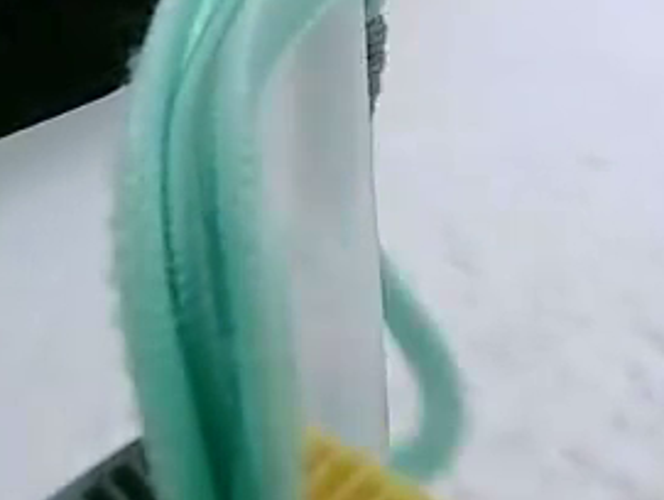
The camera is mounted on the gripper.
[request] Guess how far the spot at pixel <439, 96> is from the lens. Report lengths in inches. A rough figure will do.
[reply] 19 inches from the camera.
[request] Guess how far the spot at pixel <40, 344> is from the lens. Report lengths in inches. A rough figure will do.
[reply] 16 inches from the camera.
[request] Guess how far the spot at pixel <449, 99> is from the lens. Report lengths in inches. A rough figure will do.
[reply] 19 inches from the camera.
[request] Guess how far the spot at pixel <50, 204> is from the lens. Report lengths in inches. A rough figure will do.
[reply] 19 inches from the camera.
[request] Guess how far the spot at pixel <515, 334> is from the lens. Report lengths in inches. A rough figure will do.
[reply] 15 inches from the camera.
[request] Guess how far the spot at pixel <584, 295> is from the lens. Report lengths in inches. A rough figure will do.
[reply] 15 inches from the camera.
